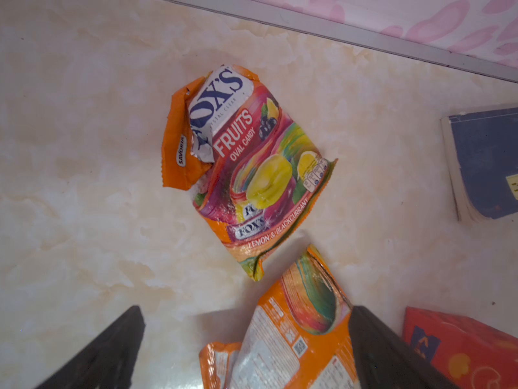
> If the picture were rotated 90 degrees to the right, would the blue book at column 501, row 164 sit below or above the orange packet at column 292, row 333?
Below
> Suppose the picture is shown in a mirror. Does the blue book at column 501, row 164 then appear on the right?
No
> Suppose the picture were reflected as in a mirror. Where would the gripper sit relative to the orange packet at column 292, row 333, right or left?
Right
